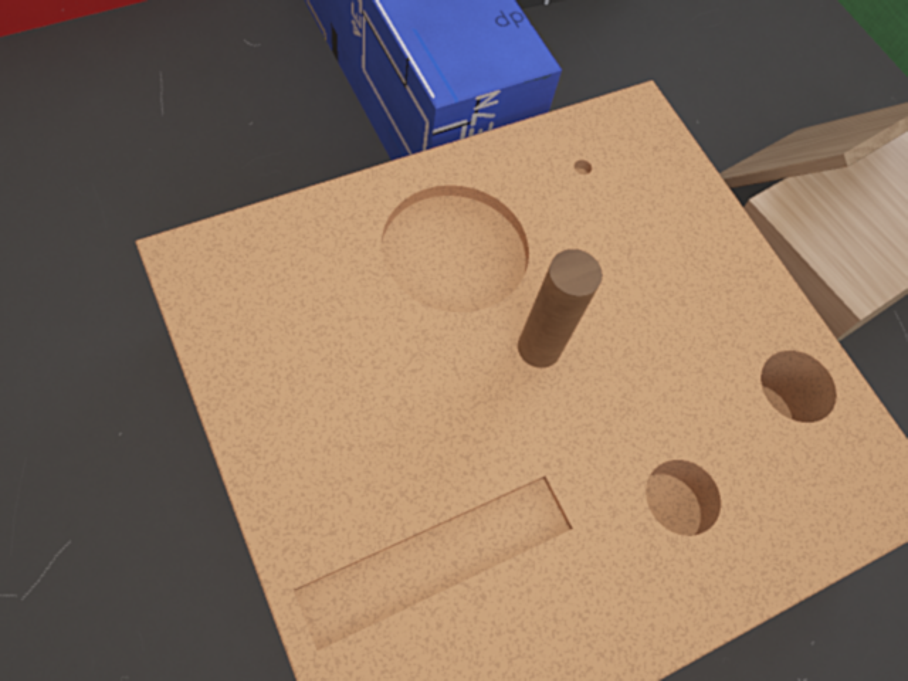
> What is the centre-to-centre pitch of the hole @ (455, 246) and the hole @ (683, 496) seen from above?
5 inches
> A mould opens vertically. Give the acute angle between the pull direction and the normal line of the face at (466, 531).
0°
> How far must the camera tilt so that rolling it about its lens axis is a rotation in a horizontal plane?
26°
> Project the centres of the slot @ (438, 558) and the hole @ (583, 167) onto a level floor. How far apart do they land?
6 inches
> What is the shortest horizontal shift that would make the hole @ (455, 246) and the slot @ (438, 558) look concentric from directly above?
4 inches
